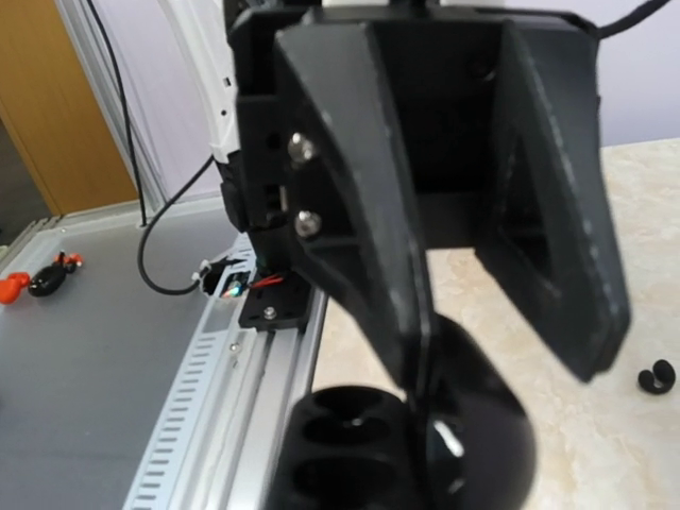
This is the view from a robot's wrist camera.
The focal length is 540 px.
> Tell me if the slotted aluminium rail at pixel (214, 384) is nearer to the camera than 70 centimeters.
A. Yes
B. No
A
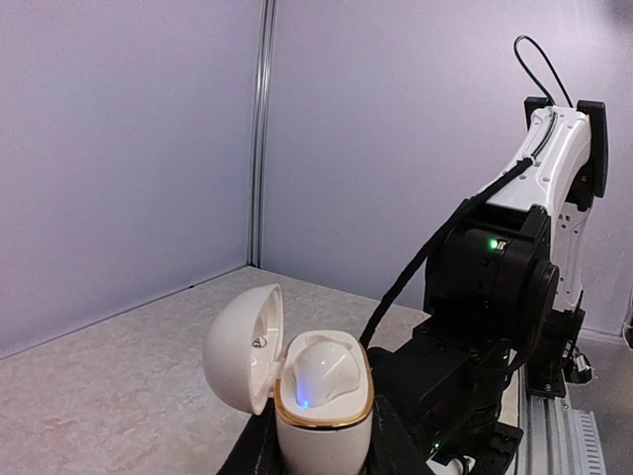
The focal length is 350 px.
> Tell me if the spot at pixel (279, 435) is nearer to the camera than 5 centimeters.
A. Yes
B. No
B
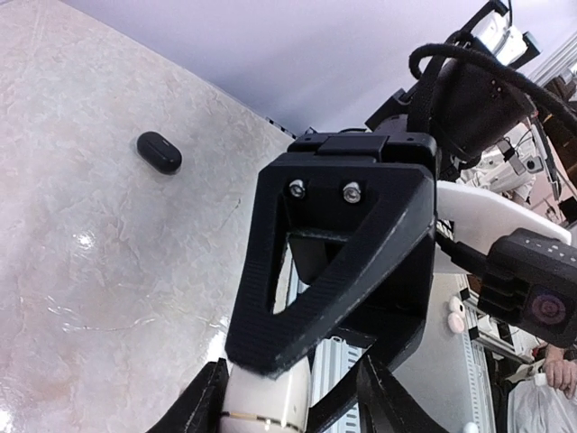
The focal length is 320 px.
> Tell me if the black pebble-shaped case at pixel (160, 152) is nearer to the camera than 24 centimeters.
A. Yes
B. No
B
